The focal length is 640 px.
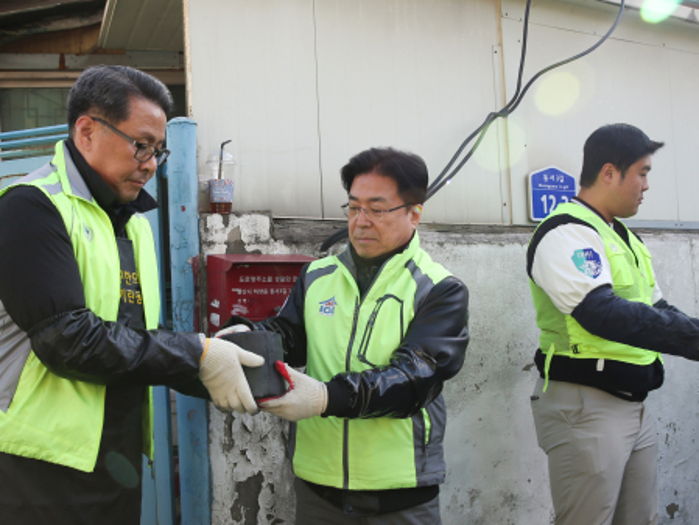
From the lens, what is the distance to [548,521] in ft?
12.7

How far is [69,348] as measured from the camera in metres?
1.58

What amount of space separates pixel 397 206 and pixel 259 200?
1260 mm

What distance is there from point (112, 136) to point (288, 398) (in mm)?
936

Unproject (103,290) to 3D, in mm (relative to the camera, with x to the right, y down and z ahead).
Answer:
(-689, 79, 1769)

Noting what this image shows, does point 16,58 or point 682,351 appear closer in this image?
point 682,351

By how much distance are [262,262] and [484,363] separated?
1.56 metres

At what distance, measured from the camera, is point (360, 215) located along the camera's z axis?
2.22 m

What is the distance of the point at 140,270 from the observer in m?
1.99

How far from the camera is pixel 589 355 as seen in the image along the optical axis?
2666 millimetres

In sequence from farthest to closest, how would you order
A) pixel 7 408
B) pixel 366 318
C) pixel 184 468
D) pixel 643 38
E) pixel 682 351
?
1. pixel 643 38
2. pixel 184 468
3. pixel 682 351
4. pixel 366 318
5. pixel 7 408

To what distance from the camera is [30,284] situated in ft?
5.20

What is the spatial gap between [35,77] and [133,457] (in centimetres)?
413

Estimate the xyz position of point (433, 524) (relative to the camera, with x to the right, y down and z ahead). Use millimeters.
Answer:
(272, 848, 2073)

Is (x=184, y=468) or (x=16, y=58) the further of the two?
(x=16, y=58)

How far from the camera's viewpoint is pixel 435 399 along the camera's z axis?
215 centimetres

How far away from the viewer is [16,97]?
5.01 m

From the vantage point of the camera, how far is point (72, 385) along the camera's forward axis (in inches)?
67.3

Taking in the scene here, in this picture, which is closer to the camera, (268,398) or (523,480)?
(268,398)

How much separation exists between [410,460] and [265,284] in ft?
3.87

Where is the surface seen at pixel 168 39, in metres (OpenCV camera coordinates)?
(-1.38, -1.70, 4.84)

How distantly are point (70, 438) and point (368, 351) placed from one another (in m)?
0.90

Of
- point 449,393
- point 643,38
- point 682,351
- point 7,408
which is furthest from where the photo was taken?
point 643,38
